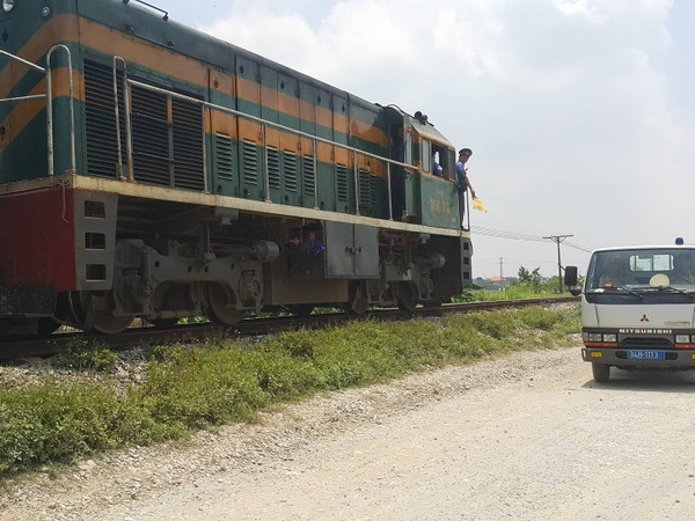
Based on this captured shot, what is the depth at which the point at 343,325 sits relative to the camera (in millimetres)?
9341

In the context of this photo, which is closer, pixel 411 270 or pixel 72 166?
pixel 72 166

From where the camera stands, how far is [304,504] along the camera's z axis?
13.1ft

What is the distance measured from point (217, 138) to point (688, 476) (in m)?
6.19

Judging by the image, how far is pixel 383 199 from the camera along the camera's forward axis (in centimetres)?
1250

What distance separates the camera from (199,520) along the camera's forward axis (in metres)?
3.66

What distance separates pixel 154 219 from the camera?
306 inches

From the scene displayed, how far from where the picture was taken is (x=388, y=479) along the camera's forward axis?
14.6 ft

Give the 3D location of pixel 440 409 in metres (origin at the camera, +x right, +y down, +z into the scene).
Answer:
(0.92, 1.48, 6.79)

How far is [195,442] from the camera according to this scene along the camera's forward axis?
15.9 ft

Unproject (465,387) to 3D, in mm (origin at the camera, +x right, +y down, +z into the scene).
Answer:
(1368, 1479, 7993)

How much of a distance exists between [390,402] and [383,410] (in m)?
0.29

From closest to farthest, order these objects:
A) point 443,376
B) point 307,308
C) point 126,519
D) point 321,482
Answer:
point 126,519 → point 321,482 → point 443,376 → point 307,308

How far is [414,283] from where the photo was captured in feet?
43.5

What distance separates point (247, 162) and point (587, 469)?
19.2ft

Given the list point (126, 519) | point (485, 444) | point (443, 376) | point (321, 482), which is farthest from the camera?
point (443, 376)

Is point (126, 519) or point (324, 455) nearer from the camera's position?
point (126, 519)

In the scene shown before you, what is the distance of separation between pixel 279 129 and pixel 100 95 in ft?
8.84

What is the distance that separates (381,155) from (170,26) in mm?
5458

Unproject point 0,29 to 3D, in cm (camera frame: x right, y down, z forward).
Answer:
(-364, -243, 700)

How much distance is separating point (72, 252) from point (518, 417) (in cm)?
433

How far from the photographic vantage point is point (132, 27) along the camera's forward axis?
7.46 metres
